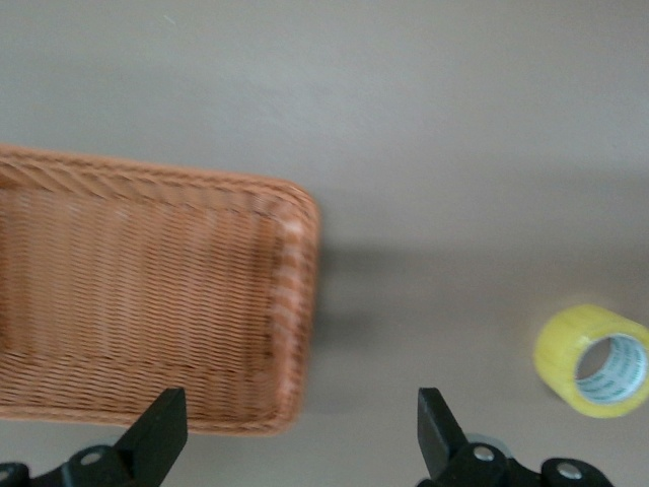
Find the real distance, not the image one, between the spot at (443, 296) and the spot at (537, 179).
~15.6cm
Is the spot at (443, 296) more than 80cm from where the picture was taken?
no
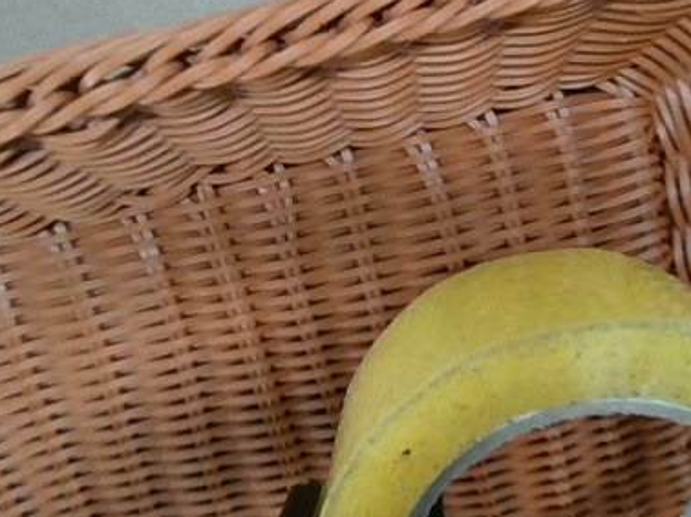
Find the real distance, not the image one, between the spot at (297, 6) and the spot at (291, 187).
~7.4cm
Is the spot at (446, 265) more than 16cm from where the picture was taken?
yes
